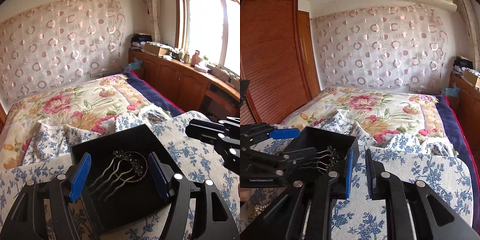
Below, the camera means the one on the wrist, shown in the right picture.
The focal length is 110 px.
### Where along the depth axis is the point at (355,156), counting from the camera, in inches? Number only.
8.0

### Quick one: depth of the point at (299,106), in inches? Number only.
44.2

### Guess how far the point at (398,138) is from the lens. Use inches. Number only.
20.6

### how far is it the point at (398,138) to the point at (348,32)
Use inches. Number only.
74.6

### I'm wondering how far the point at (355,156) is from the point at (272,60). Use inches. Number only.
43.4

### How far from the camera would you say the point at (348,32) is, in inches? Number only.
59.5

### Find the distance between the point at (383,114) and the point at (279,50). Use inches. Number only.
45.2

